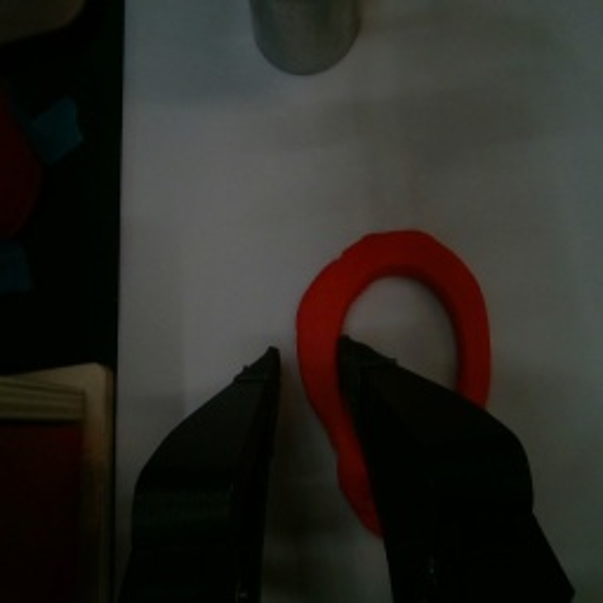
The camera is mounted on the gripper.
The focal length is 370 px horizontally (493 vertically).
Input: Point column 599, row 184: more than 33 centimetres from the lens or not? Format: JSON
Output: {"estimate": false}
Input: Point column 474, row 199: more than 8 centimetres from the lens or not? Format: JSON
Output: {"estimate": true}
Input: Point column 597, row 333: more than 6 centimetres from the lens or not? Format: JSON
Output: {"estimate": true}
Input: Point column 210, row 498: more than 11 centimetres from the lens or not? Format: JSON
Output: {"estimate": false}
Input: Point column 328, row 203: more than 9.6 centimetres from the lens or not? Format: JSON
Output: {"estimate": true}
Input: Point column 38, row 34: more than 8.2 centimetres from the lens or not? Format: JSON
Output: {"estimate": true}
Input: How far does the camera sit from point column 505, row 472? (Unit: cm) Format: JSON
Output: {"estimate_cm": 7.2}
Input: distance from point column 597, row 333 to point column 210, row 498? (Unit: cm) Format: JSON
Output: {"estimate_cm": 15.0}
